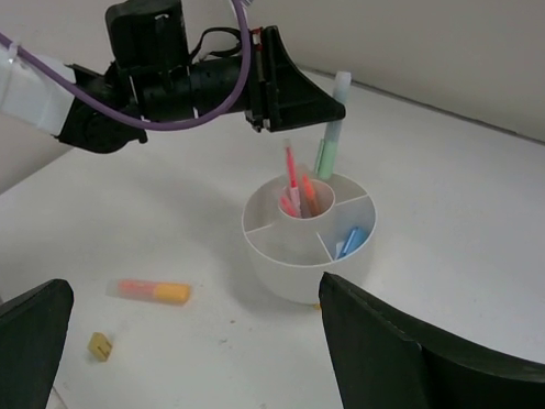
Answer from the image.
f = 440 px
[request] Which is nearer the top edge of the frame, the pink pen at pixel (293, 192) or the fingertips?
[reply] the pink pen at pixel (293, 192)
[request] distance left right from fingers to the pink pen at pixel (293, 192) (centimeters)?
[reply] right: 10.0
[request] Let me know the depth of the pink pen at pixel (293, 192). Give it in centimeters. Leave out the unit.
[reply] 48.2
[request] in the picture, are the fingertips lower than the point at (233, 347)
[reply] no
